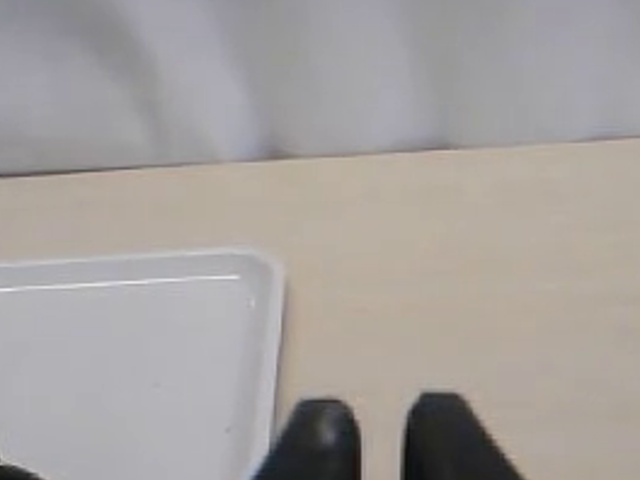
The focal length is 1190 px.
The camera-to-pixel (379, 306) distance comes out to 22.8 inches.
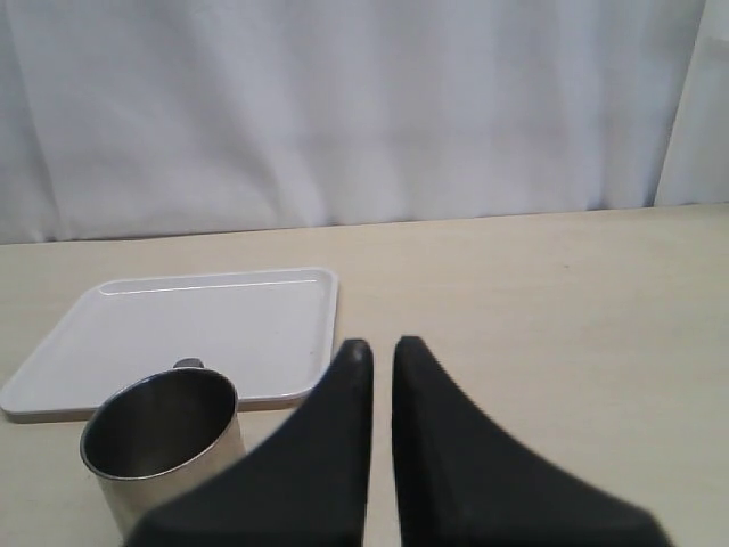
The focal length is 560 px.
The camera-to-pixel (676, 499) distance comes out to 13.5 inches.
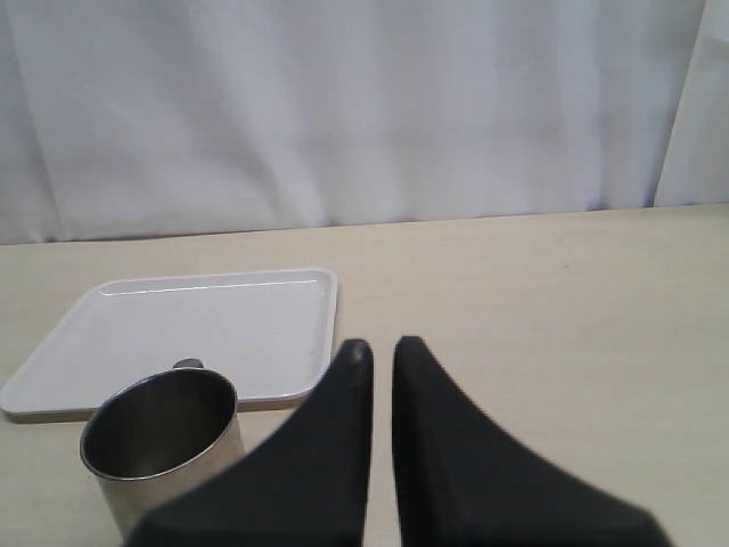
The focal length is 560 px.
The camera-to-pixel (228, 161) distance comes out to 27.4 inches.
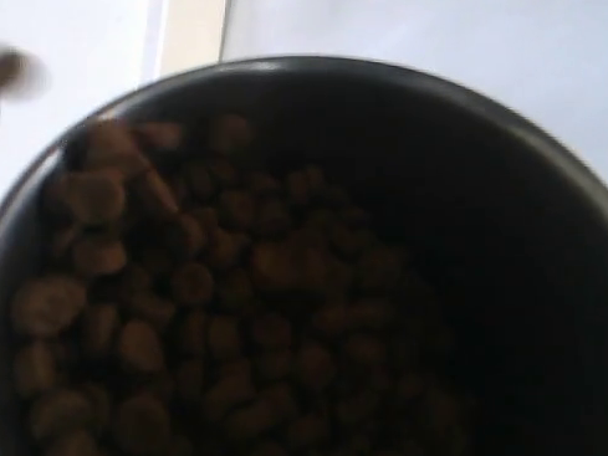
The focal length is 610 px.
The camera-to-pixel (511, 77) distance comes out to 20.4 inches.
